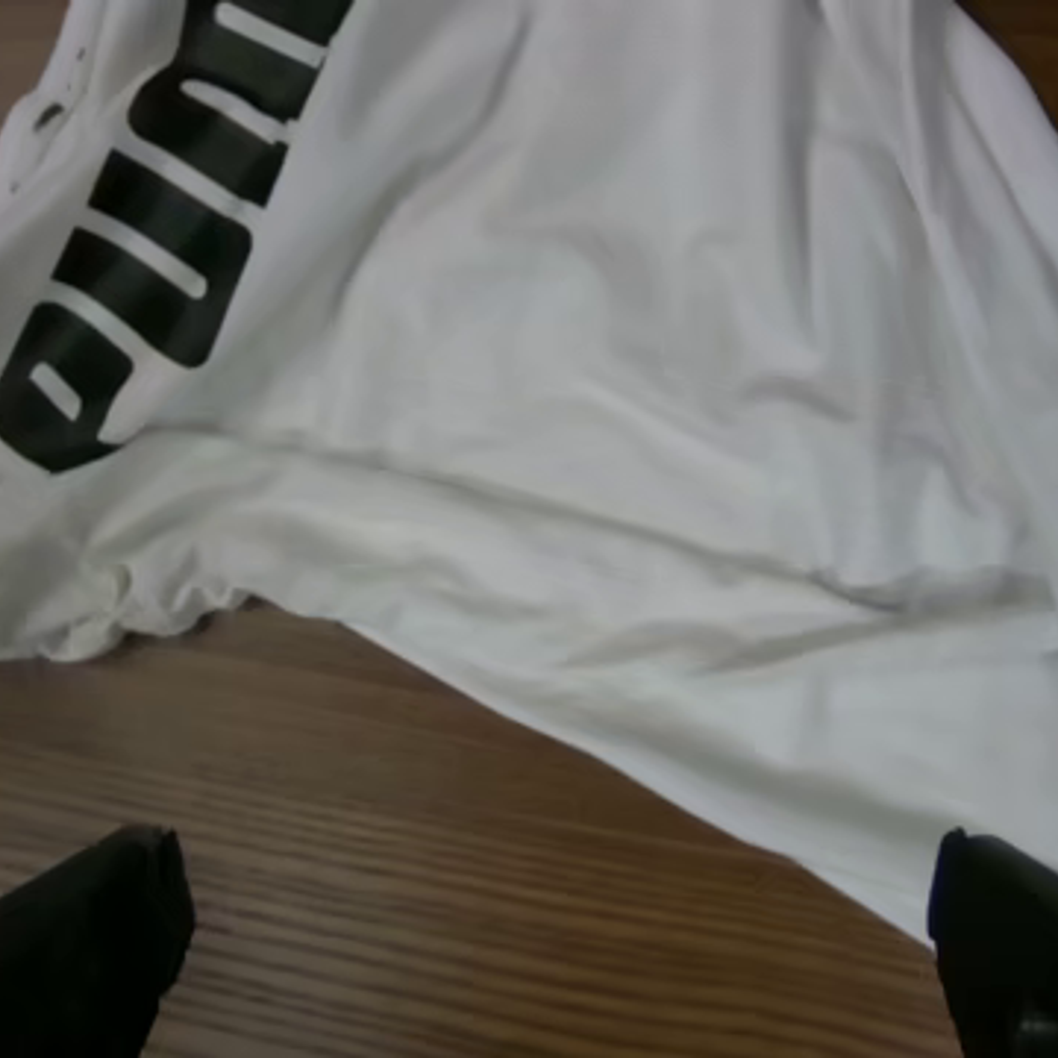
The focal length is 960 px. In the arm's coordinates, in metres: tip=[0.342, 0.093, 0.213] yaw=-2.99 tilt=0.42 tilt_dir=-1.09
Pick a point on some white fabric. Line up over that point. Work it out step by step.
White fabric: at (727, 407)
Spot straight below the gripper: (659, 610)
Gap right in the image: about 0.021 m
Gap up in the image: about 0.067 m
Image right, in the arm's axes = (cos(yaw), sin(yaw)) = (cos(-2.99), sin(-2.99)) = (-0.989, -0.151)
Image up, in the arm's axes = (-sin(yaw), cos(yaw)) = (0.151, -0.989)
Move = gap right * image right + gap up * image up = 0.021 * (-0.989, -0.151) + 0.067 * (0.151, -0.989) = (-0.011, -0.069) m
New position = tip + move = (0.342, 0.093) + (-0.011, -0.069) = (0.331, 0.024) m
Distance to move = sqrt((-0.011)^2 + (-0.069)^2) = 0.070 m
Lined up before the move (within 0.02 m)? 0.070 >= 0.02, so no
